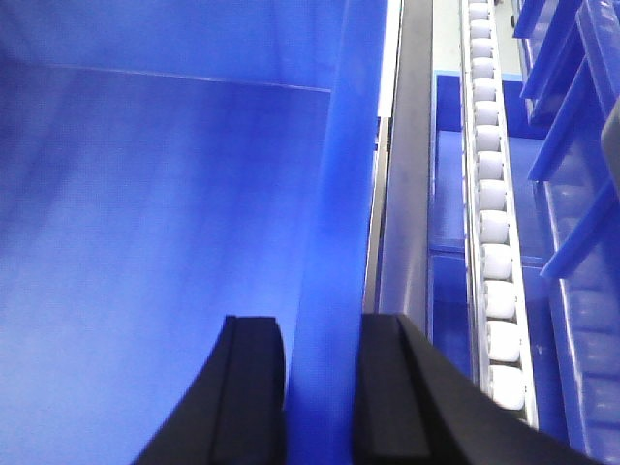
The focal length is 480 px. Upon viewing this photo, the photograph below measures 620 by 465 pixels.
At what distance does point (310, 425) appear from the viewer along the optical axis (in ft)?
0.30

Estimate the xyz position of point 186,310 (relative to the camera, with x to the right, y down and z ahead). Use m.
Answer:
(-0.072, 0.055, 0.281)

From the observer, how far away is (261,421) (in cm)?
7.7

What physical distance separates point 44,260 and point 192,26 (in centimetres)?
17.5

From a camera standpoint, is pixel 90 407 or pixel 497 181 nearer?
pixel 90 407

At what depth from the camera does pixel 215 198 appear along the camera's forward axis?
0.32 meters

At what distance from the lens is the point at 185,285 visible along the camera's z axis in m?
0.29

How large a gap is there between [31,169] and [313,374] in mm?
316

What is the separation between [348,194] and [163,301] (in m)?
0.19

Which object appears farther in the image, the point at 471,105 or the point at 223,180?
the point at 471,105

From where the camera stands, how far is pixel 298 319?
0.11m

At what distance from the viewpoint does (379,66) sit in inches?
6.38

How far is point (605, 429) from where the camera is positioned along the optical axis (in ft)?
1.10

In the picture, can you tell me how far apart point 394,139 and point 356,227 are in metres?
0.30

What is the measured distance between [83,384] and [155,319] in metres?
0.05

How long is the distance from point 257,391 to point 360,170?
7.1 centimetres

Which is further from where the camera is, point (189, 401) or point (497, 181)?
point (497, 181)

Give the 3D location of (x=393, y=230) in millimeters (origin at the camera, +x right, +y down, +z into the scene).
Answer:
(63, 10, 358)

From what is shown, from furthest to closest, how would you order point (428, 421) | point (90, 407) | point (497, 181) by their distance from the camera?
point (497, 181) > point (90, 407) > point (428, 421)

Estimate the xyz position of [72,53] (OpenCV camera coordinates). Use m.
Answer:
(-0.175, -0.120, 0.356)

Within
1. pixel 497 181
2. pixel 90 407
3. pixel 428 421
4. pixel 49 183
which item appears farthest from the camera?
pixel 497 181

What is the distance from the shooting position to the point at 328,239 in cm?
12.1

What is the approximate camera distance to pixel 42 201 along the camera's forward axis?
323mm
